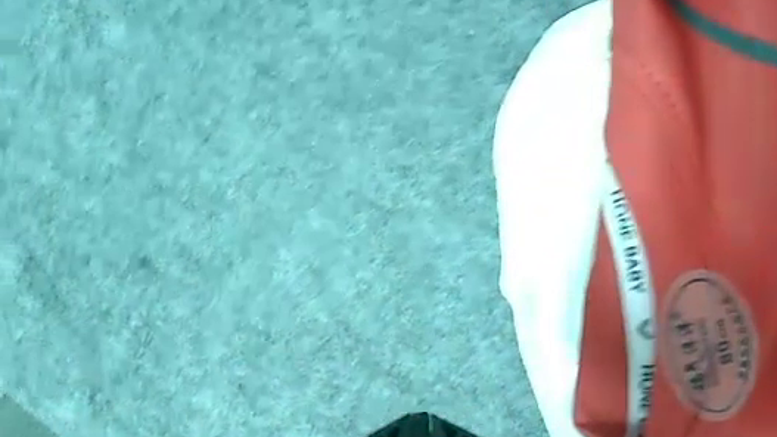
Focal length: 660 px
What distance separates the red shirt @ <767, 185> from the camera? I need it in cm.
16.4 cm
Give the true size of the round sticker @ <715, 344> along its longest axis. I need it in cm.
3.6 cm
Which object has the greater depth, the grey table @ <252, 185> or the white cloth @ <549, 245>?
the grey table
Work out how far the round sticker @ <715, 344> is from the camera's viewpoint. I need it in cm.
16.2 cm
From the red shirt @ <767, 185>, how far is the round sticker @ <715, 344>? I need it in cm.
4.1 cm
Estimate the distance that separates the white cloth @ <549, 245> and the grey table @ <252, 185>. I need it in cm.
10.8 cm
